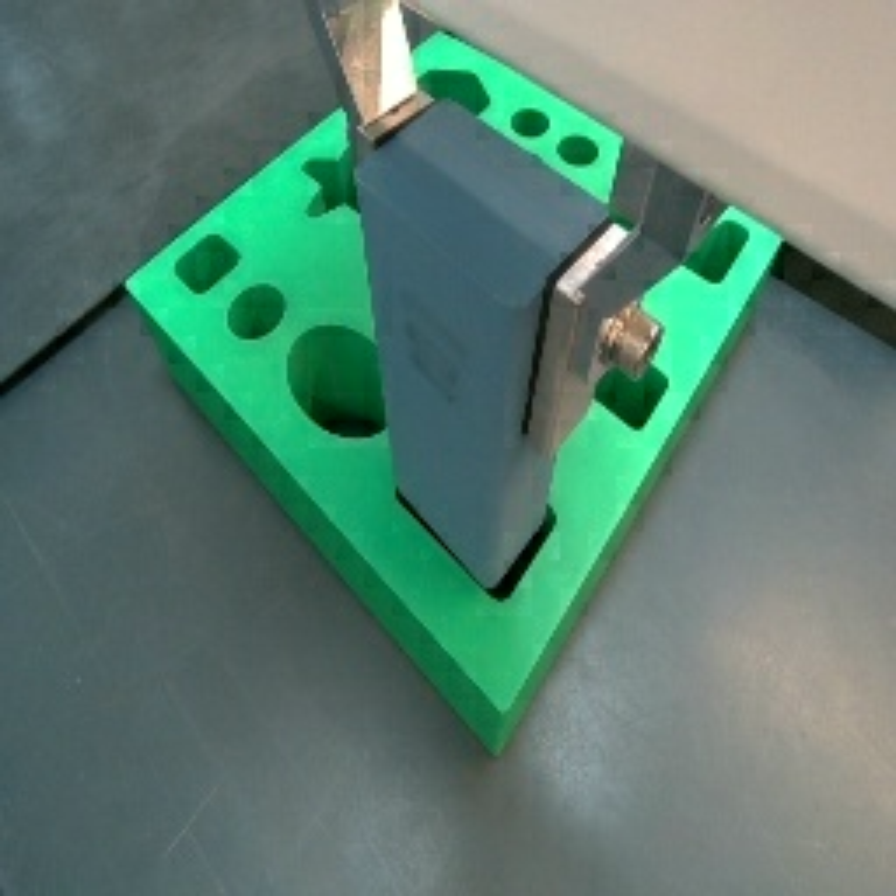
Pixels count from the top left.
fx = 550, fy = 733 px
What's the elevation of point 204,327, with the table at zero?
5.0 centimetres

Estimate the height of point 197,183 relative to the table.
1.6 centimetres

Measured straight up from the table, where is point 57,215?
3.7 centimetres

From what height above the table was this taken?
22.2 centimetres

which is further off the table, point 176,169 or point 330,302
point 330,302

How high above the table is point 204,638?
0.0 centimetres

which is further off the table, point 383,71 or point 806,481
point 383,71

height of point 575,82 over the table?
18.4 centimetres

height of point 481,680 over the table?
5.0 centimetres

